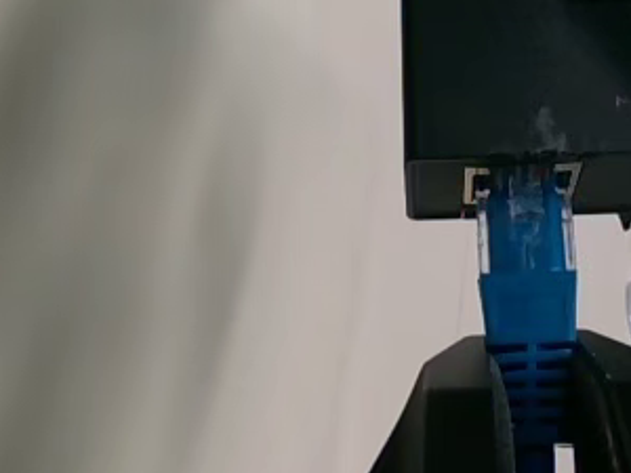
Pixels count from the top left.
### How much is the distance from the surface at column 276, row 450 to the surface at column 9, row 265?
3.8 inches

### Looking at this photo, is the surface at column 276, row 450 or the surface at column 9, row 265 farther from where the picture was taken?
the surface at column 276, row 450

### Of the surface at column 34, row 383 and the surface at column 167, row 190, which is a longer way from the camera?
the surface at column 167, row 190

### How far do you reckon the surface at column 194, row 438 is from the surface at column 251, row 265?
2.2 inches

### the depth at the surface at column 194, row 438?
8.2 inches

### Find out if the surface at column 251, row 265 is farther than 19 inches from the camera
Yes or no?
no

